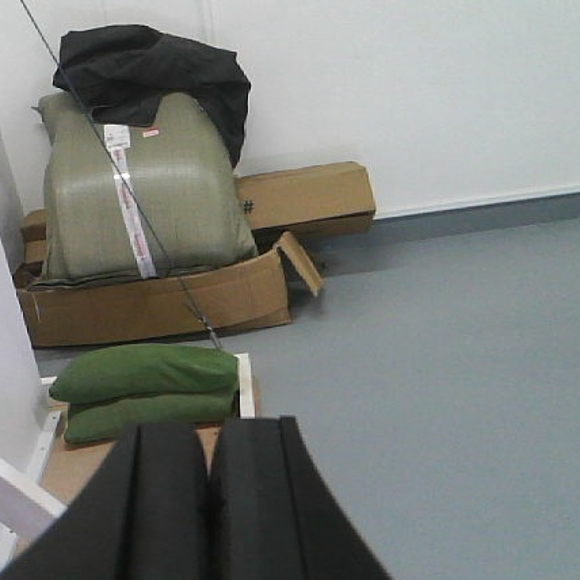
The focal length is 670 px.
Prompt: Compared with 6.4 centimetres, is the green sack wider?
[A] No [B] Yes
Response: B

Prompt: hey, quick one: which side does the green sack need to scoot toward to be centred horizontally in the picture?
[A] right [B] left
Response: A

